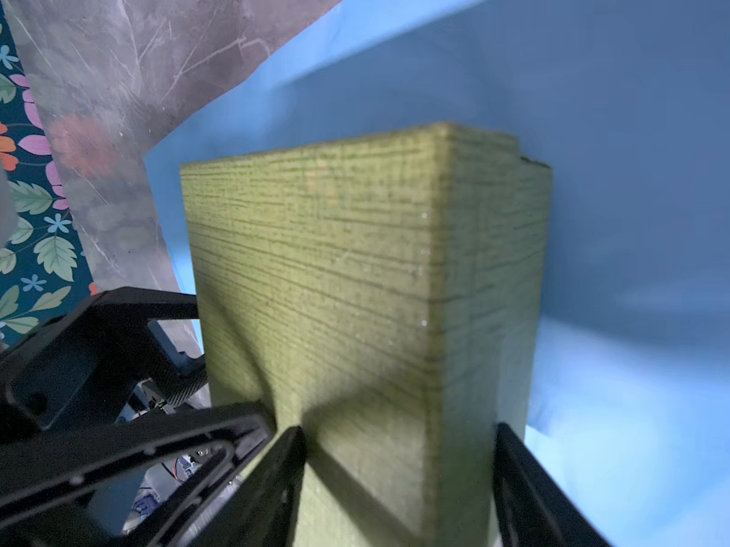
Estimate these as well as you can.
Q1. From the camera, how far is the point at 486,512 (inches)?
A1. 3.1 in

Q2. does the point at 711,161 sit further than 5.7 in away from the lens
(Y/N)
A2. N

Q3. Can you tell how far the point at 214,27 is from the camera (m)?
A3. 0.206 m

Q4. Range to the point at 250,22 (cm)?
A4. 18.5 cm

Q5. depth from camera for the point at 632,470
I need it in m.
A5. 0.117 m

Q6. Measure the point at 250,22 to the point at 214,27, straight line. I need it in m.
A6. 0.039 m

